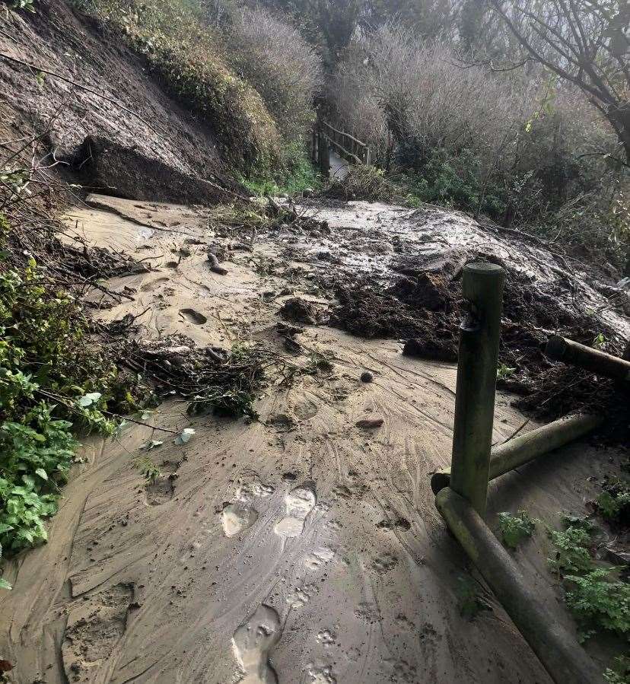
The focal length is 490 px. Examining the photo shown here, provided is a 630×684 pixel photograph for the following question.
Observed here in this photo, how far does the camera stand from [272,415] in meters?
4.07

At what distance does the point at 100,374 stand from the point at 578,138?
15705mm

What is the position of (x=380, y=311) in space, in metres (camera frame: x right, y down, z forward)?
(0.78, -0.36, 5.86)

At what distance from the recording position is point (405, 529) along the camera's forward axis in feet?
9.96

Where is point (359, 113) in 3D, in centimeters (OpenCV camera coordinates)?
(176, -902, 1934)

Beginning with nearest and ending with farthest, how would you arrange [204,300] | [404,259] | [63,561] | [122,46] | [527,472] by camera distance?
[63,561]
[527,472]
[204,300]
[404,259]
[122,46]

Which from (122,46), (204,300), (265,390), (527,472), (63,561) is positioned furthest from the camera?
(122,46)

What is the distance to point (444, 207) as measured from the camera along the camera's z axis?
1270cm

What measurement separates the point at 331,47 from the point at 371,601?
1130 inches

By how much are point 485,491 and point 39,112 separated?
8134 mm

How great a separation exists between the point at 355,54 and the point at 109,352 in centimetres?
2494

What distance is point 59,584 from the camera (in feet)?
8.81

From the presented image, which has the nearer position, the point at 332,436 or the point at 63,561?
the point at 63,561

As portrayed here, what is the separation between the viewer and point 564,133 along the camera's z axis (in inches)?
585

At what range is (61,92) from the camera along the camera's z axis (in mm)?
7984

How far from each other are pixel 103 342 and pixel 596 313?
5.92m

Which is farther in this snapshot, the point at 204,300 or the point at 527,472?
the point at 204,300

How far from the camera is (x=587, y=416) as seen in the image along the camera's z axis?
3.73 m

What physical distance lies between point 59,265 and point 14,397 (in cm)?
257

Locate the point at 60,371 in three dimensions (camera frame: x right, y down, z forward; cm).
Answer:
(-197, 23, 378)

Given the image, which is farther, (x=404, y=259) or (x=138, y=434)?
(x=404, y=259)

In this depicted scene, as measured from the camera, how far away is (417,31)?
25625mm

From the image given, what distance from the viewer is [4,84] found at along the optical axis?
7.15 m
